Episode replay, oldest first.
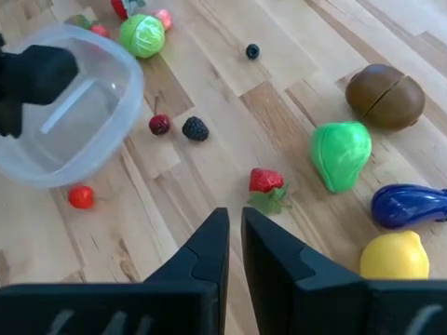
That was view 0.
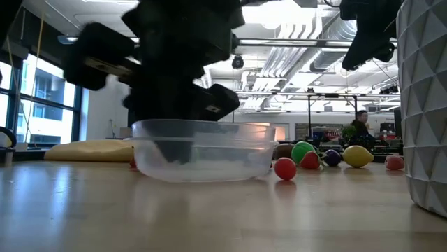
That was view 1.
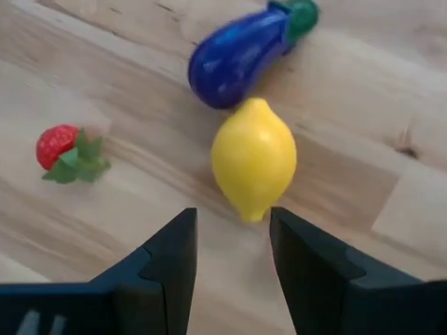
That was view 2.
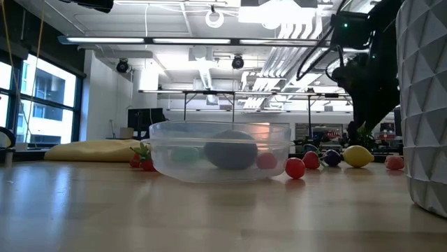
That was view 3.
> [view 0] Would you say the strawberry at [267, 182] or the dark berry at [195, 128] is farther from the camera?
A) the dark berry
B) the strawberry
A
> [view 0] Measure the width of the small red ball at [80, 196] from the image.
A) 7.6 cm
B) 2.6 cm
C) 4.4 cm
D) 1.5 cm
B
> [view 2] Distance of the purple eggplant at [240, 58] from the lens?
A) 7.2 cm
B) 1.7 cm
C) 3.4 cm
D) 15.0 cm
D
